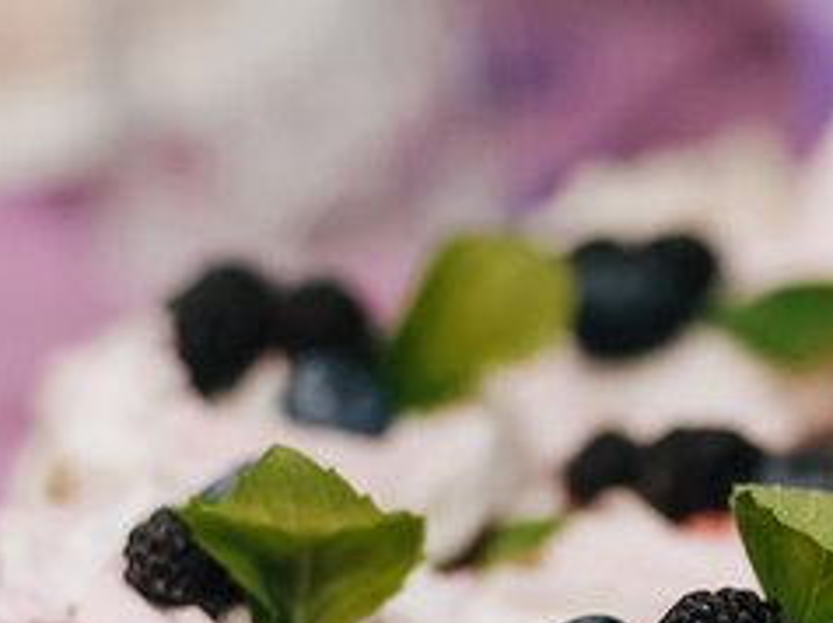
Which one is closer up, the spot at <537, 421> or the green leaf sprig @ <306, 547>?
the green leaf sprig @ <306, 547>
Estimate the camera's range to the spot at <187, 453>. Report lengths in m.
~0.607 m
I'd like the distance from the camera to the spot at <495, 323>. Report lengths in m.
~0.614 m
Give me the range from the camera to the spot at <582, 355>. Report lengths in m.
~0.653 m
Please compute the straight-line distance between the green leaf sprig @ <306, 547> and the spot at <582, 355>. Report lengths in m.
~0.145 m
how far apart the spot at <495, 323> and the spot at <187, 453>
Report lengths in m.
~0.045 m
